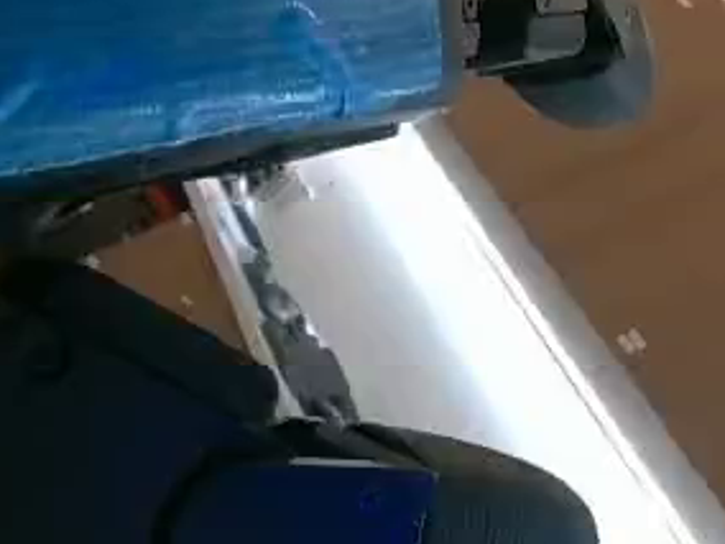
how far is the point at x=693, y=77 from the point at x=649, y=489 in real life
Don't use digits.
One hundred twenty centimetres
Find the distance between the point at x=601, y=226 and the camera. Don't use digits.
Two hundred forty-two centimetres
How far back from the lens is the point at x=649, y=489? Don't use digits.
Two hundred four centimetres
